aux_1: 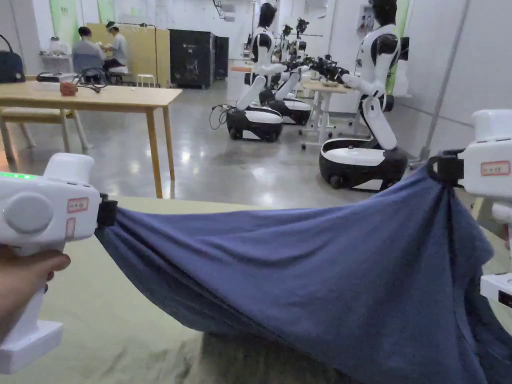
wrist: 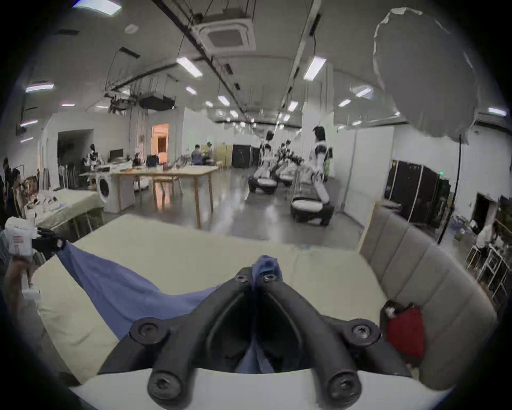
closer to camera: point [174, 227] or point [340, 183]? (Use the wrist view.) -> Looks like point [174, 227].
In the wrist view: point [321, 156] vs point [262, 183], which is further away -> Point [262, 183] is further away.
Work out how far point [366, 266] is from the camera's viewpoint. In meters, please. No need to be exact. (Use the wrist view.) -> It's about 0.7 metres away.
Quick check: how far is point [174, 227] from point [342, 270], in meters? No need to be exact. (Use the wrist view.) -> Somewhere around 1.1 metres.
